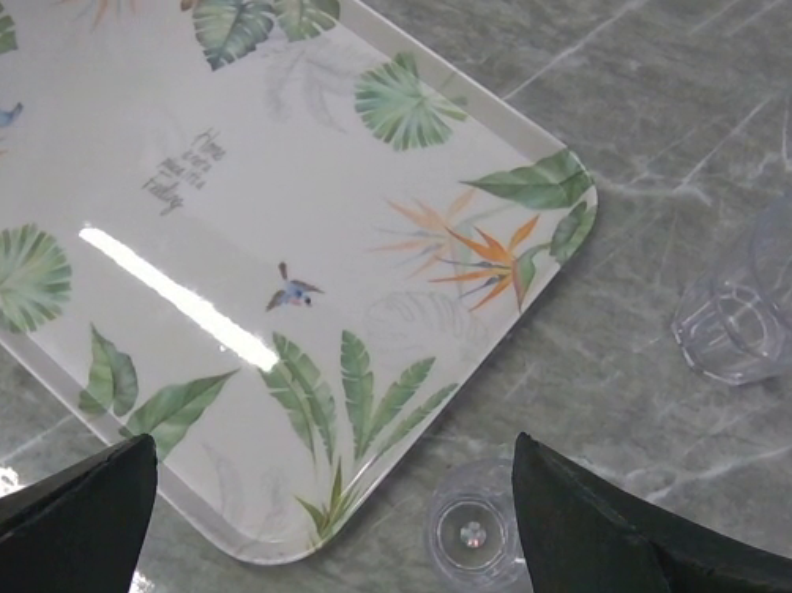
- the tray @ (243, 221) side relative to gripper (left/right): Left.
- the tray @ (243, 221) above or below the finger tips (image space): Above.
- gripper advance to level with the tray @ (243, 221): 22.7 centimetres.
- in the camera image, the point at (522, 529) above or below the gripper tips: Below.
